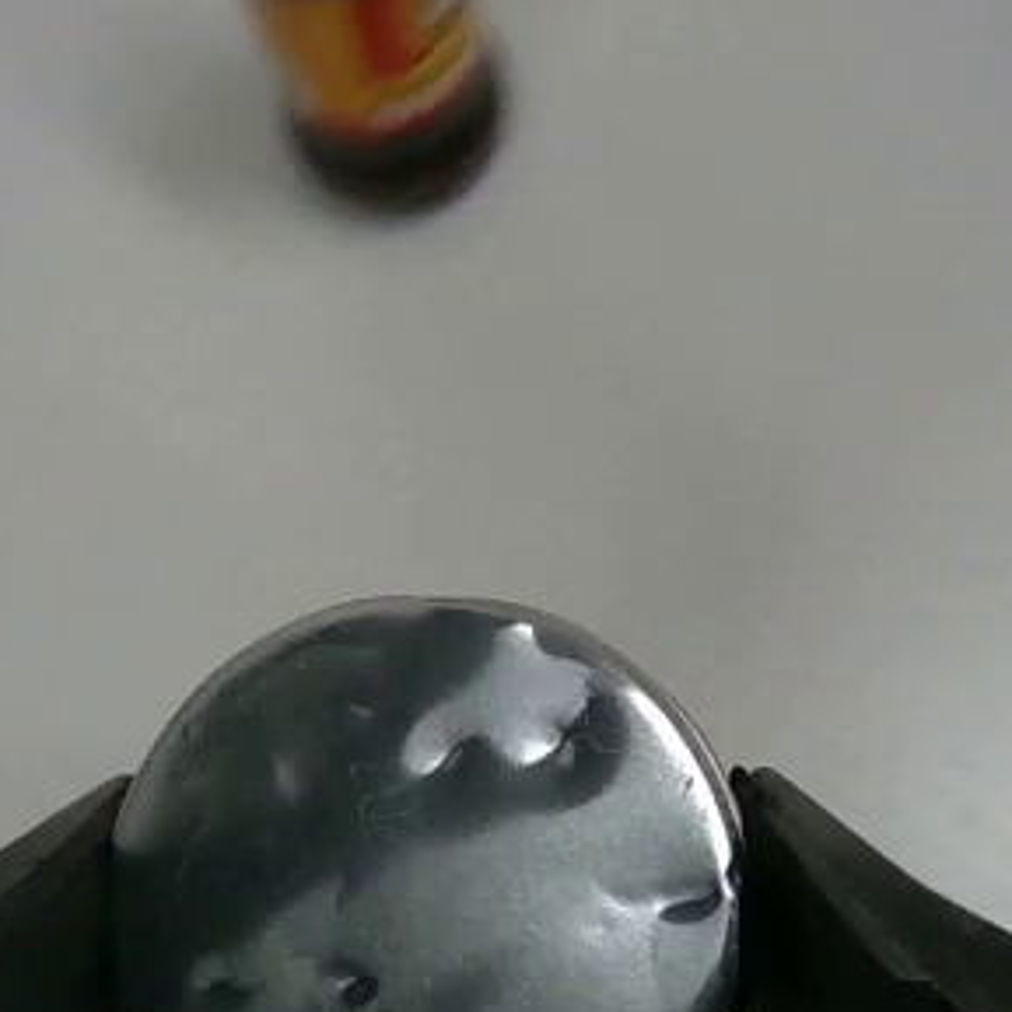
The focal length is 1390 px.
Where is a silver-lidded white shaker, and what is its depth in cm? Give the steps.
Position in the image: (432, 968)
Edge pixels: (113, 929), (744, 929)
Size in the image = 744 - 113 = 631 px
Actual size: about 5.4 cm
Depth = focal length * actual size / size in the image = 1390 * 5.4 / 631 = 11.9 cm
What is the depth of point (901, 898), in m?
0.105
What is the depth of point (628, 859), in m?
0.118
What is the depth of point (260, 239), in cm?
42.4
